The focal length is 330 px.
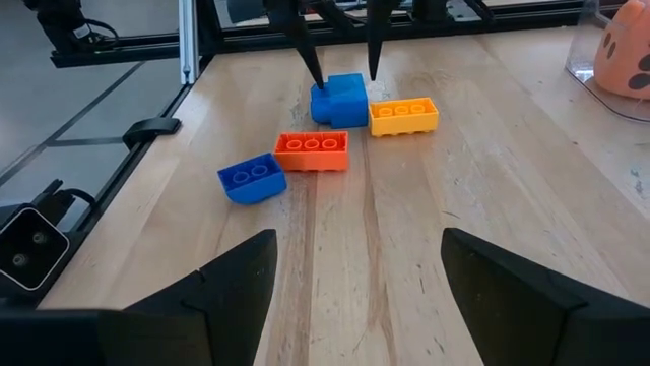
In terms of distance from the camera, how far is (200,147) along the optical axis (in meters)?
0.343

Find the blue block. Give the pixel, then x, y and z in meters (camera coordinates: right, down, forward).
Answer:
(340, 100), at (0.014, -0.086, 0.331)

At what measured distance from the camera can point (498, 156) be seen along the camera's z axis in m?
0.294

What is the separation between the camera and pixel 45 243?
8.87 inches

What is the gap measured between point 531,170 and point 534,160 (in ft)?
0.052

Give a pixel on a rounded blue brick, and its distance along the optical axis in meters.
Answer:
(250, 178), 0.269 meters

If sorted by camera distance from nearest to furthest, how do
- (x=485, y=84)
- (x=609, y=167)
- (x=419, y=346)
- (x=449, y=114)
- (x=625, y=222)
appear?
1. (x=419, y=346)
2. (x=625, y=222)
3. (x=609, y=167)
4. (x=449, y=114)
5. (x=485, y=84)

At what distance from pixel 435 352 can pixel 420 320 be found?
18 millimetres

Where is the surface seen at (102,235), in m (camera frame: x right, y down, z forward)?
(-0.180, 0.039, 0.262)

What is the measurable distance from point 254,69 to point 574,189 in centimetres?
41.9

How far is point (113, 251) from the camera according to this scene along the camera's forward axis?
0.248 meters

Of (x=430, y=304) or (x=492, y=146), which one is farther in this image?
(x=492, y=146)

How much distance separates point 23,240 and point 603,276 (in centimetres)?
36.8

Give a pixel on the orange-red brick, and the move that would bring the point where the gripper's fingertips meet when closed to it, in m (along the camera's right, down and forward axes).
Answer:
(312, 150), offset (-0.023, -0.049, 0.179)

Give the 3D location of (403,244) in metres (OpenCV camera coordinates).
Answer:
(0.054, 0.041, 0.231)

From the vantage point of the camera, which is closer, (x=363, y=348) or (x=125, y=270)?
(x=363, y=348)

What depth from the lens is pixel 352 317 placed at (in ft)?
0.639

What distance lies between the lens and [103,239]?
259mm

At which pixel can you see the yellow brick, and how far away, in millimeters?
(403, 115), 321 millimeters

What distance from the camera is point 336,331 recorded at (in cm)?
18.9

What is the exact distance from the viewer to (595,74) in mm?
362
